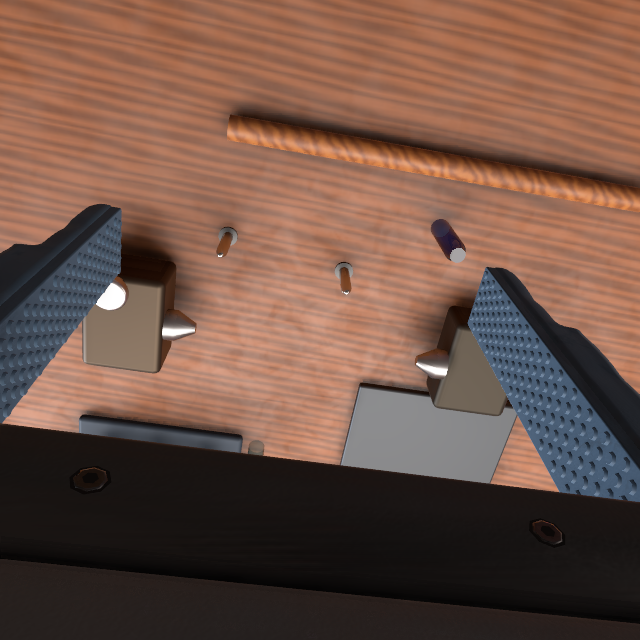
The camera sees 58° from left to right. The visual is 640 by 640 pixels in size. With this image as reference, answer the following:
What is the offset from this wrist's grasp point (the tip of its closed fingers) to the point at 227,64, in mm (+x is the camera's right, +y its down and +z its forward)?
(-88, -241, 377)

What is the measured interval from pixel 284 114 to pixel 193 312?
0.260 metres

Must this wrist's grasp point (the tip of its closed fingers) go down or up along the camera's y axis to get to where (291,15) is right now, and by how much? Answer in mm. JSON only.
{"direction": "up", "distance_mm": 281}

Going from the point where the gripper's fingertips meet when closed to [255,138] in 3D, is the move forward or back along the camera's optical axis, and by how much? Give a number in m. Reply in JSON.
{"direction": "forward", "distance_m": 0.386}

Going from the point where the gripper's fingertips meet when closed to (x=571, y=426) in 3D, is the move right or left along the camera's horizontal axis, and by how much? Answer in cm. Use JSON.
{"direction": "right", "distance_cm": 6.5}

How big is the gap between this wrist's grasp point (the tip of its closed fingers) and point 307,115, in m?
0.446

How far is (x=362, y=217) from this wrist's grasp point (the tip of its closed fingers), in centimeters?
46.4

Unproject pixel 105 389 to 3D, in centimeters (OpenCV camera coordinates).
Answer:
(-28.3, 9.2, 75.8)

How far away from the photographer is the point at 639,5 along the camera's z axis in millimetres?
565

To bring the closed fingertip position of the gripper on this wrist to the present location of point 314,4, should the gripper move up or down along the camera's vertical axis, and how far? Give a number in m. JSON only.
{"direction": "up", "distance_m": 0.289}

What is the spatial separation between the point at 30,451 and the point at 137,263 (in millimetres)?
607

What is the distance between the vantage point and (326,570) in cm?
6.4

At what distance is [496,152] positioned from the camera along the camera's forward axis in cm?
62.7

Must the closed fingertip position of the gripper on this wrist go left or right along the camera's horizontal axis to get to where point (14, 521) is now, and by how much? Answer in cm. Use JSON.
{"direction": "left", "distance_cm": 2.7}

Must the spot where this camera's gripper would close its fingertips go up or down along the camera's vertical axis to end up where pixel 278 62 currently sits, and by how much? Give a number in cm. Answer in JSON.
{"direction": "up", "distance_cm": 24.3}

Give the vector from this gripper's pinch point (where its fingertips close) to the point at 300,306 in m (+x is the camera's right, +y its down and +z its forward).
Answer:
(-0.018, 0.002, 0.500)

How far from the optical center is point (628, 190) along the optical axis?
0.626 m

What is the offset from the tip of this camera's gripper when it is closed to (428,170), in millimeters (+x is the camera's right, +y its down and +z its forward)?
(121, -140, 403)

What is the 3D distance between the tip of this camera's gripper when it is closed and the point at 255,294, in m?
0.498
